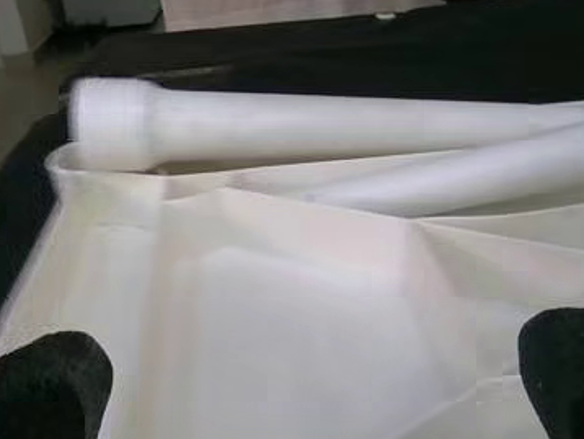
What's the z-distance of point x=545, y=426 from the camera?
A: 0.043 m
B: 0.092 m
Answer:
B
Compare point x=552, y=341 with point x=152, y=121: which one is closer to the camera?
A: point x=152, y=121
B: point x=552, y=341
Answer:
B
Does point x=553, y=164 fall at a range of less than 0.5 m from the camera?
A: Yes
B: No
Answer:
A
Where along the depth axis is point x=371, y=119, counting from the camera?
A: 0.642 m
B: 0.187 m
C: 1.189 m
D: 0.346 m
Answer:
D
Distance of point x=283, y=193 from camera < 0.1 m?
A: No
B: Yes
Answer:
A
Estimate how far from the lens point x=318, y=384 is.
A: 0.633 m
B: 0.368 m
C: 0.124 m
D: 0.214 m
Answer:
D
